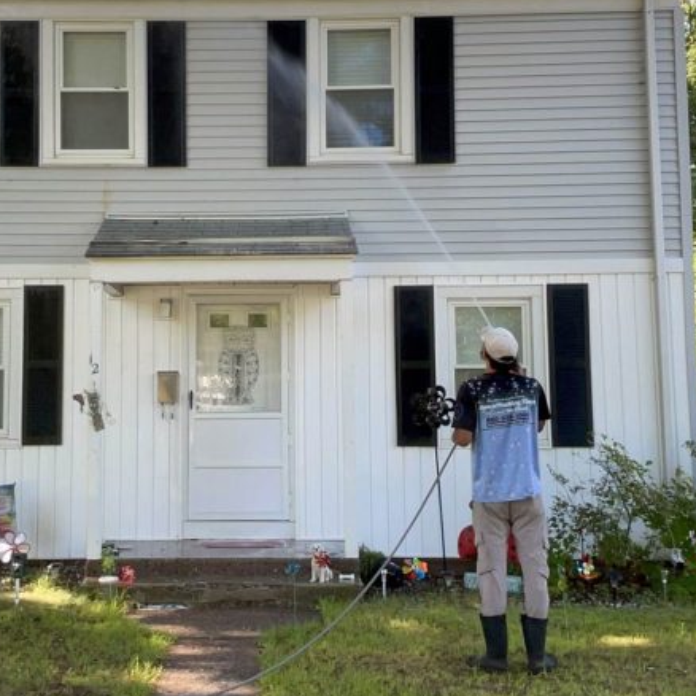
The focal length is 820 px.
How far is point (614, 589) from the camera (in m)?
6.207
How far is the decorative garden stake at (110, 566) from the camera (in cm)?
623.0
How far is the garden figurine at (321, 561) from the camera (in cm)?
617.6
